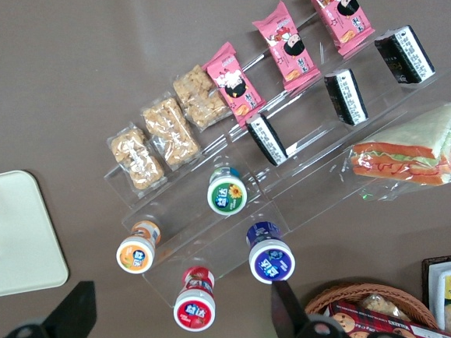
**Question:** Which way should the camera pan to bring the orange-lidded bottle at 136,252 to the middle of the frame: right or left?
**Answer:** Left

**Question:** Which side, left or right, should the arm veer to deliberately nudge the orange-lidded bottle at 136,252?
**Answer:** Left

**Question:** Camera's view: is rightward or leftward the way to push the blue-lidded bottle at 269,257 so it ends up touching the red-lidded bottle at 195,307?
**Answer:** Leftward

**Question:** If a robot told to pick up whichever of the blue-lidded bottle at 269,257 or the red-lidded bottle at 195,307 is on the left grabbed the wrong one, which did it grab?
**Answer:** The blue-lidded bottle

